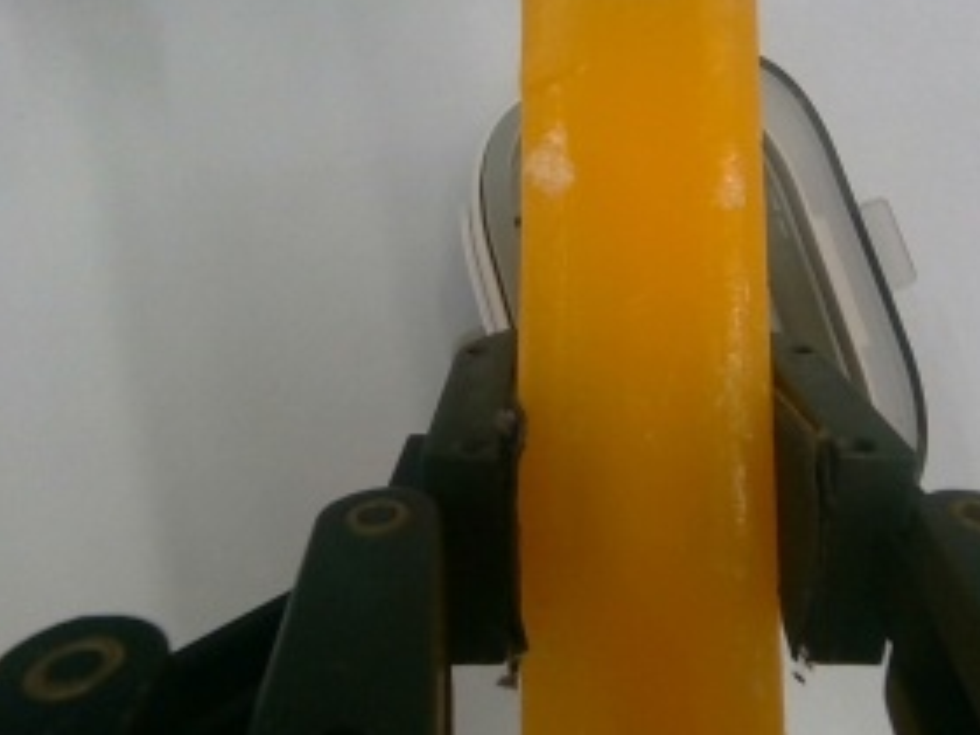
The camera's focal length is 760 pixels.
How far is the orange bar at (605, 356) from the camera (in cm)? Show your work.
Actual size ~ 2.8 cm
Endpoints: (518, 358), (766, 355)
Apparent size = sqrt((766 - 518)**2 + (358 - 355)**2) = 248 px
Distance from the camera = focal length * actual size / apparent size = 760 * 2.8 / 248 = 8.6 cm
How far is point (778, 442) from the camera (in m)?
0.084
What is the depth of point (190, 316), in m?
0.214
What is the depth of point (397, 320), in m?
0.217
